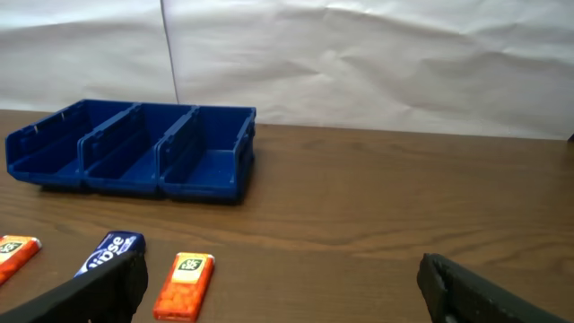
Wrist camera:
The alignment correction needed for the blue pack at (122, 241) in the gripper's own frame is 16.9 centimetres left and 13.6 centimetres down.
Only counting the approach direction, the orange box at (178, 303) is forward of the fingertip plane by 9.0 centimetres.
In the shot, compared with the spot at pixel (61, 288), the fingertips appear higher.
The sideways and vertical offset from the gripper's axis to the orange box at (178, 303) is 9.4 centimetres left and 15.1 centimetres down.
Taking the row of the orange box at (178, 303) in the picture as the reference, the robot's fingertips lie above it.
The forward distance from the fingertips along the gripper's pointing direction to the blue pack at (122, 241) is 14.8 centimetres.
